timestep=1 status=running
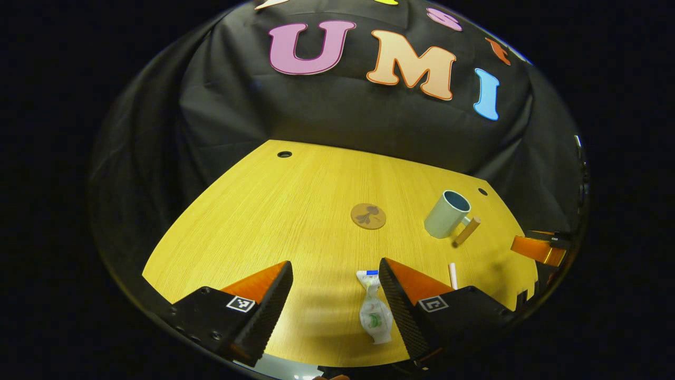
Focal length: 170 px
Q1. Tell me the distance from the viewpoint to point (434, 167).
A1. Roughly 26.1 in from the viewpoint.

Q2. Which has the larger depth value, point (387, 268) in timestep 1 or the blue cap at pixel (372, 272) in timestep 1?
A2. I think the blue cap at pixel (372, 272) in timestep 1.

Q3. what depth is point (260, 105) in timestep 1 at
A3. Estimated at 21.3 in.

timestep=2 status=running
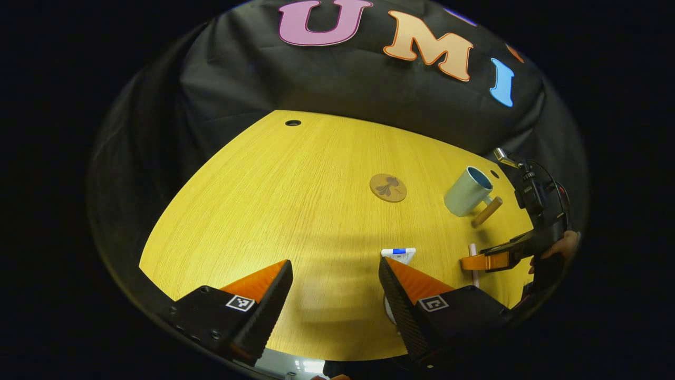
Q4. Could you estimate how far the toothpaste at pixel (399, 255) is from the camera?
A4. That's 8.4 in.

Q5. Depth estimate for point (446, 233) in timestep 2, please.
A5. Estimated at 10.6 in.

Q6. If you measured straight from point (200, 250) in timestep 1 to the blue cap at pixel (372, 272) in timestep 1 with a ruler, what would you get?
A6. Straight line: 12.5 in.

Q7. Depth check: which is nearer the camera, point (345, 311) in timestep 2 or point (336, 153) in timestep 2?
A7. point (345, 311) in timestep 2

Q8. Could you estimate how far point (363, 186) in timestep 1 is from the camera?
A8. Somewhere near 18.5 in.

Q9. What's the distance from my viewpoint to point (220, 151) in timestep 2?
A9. Somewhere near 14.0 in.

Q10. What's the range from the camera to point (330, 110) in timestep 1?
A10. About 22.0 in.

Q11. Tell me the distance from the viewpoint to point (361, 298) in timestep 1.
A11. It's about 8.4 in away.

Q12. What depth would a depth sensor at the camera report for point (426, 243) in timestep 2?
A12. Maybe 9.9 in.

